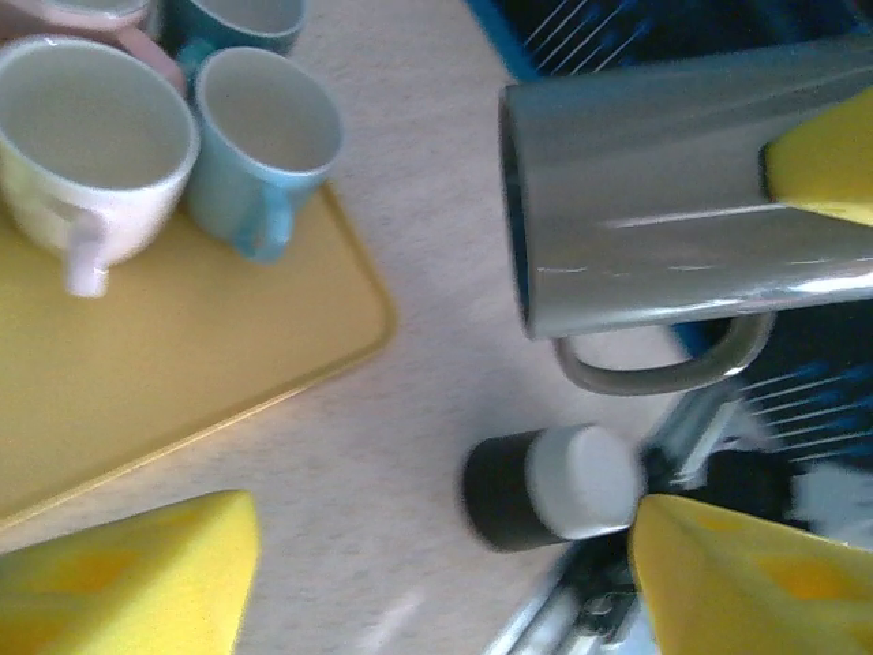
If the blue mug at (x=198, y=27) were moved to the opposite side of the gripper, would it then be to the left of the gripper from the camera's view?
No

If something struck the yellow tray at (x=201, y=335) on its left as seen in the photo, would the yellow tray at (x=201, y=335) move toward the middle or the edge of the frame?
The middle

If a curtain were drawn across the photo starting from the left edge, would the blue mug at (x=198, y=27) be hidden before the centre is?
Yes

